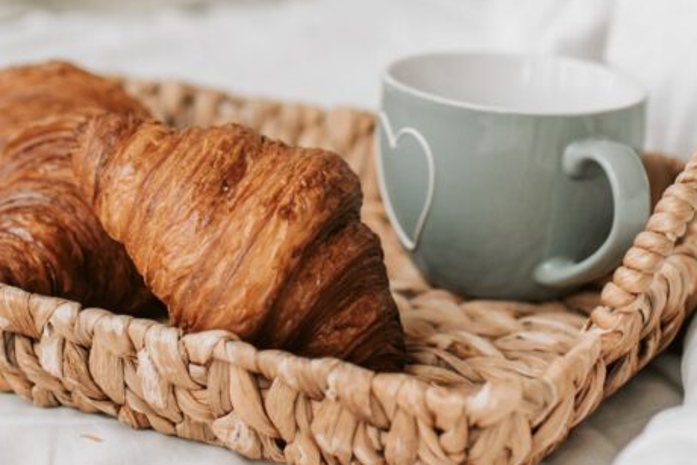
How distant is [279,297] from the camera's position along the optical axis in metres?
0.42

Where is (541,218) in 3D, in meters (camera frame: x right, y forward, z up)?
(0.09, 0.52, 0.01)

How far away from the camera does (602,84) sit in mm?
595

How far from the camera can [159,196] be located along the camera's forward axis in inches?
17.3

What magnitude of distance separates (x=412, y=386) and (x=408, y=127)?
196mm

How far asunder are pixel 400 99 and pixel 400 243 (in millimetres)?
89

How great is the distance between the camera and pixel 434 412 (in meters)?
0.37

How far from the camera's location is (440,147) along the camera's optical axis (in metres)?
0.53

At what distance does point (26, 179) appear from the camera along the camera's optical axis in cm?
52

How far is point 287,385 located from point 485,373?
12 cm

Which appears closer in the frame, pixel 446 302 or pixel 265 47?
pixel 446 302

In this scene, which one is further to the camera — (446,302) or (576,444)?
(446,302)

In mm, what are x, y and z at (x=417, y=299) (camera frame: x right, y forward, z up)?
(36, 559, -35)

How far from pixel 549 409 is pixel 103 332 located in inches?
6.7

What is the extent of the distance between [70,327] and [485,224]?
0.21m

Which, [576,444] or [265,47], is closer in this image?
[576,444]

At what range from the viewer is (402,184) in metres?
0.55

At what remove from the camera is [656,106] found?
675mm

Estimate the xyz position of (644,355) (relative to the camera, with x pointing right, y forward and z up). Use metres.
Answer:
(0.13, 0.46, -0.05)

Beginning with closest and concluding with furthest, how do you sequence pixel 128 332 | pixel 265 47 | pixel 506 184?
pixel 128 332 < pixel 506 184 < pixel 265 47

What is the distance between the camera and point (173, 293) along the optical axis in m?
0.43

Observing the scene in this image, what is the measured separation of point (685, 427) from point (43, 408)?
0.85 feet

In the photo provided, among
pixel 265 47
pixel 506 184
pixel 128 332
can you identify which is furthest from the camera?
pixel 265 47
